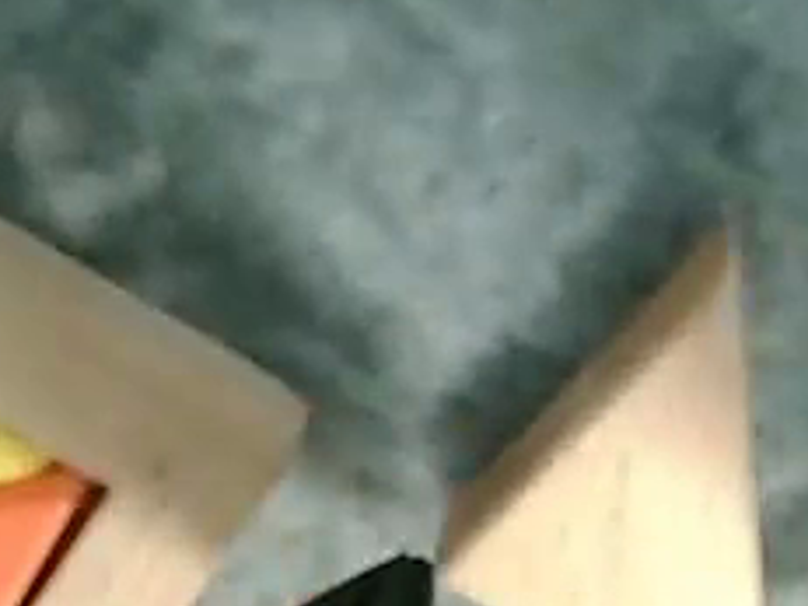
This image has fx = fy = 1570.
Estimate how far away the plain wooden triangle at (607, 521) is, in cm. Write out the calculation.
Real size ≈ 2.4 cm
Edges: (449, 533), (756, 510)
Apparent size = √((756 − 449)² + (533 − 510)²) = 308 px
Depth = focal length × real size / apparent size = 1570 × 2.4 / 308 = 12.2 cm
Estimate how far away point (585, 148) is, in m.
0.11
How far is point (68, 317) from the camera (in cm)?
10.9
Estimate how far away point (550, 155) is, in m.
0.11
